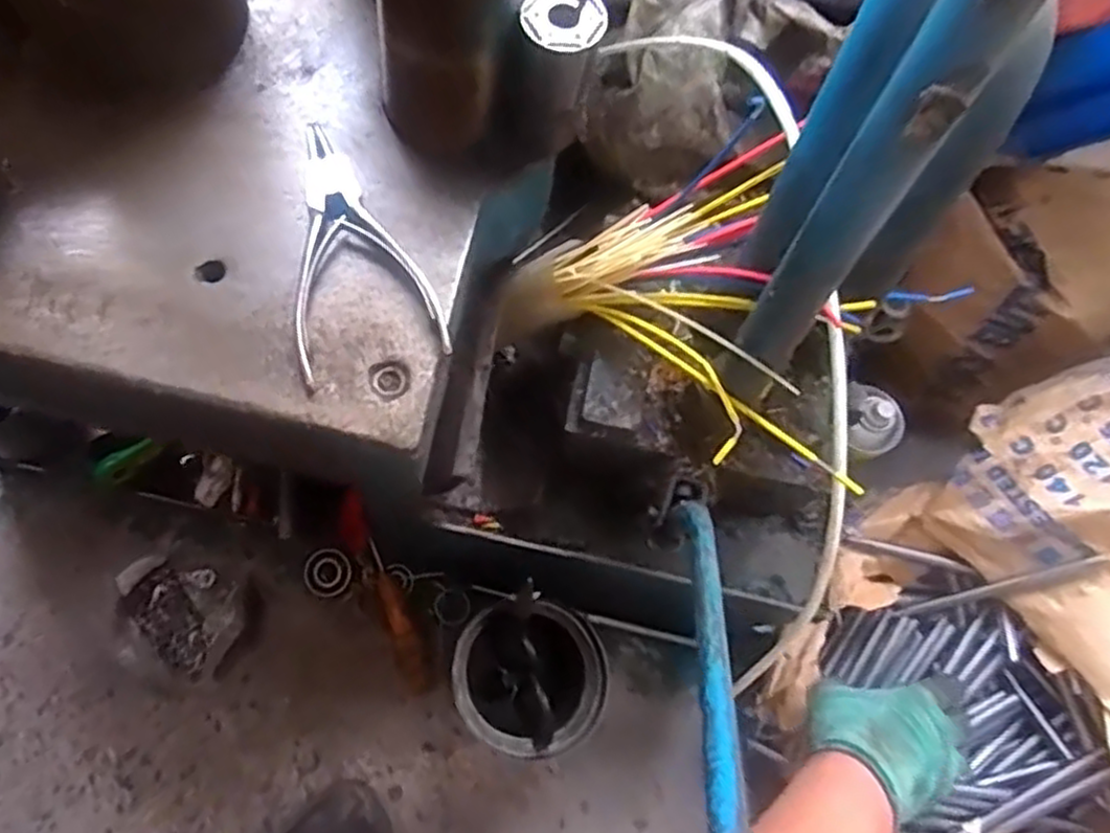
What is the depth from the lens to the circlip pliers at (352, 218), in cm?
36.2
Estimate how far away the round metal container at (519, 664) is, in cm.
65.2
